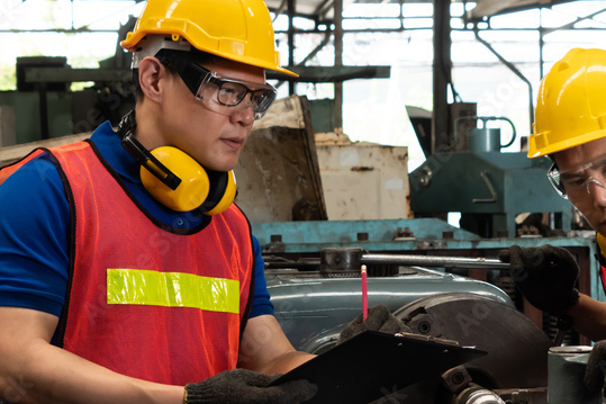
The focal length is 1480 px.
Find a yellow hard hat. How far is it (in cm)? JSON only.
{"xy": [211, 17], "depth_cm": 224.4}
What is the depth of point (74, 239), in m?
2.15
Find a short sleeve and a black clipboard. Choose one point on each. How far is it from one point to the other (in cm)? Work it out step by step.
Short sleeve: pixel (25, 242), depth: about 209.7 cm
Black clipboard: pixel (372, 370), depth: about 223.7 cm
Gap in the image plane: about 52.5 cm
Depth gap = 223.7 - 209.7 = 14.0 cm
Straight-line distance = sqrt(gap in the image plane^2 + depth gap^2) = sqrt(52.5^2 + 14.0^2) = 54.3 cm
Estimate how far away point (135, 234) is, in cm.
221.5
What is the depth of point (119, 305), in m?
2.19
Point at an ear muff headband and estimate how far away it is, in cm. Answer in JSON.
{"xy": [178, 176], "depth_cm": 221.5}
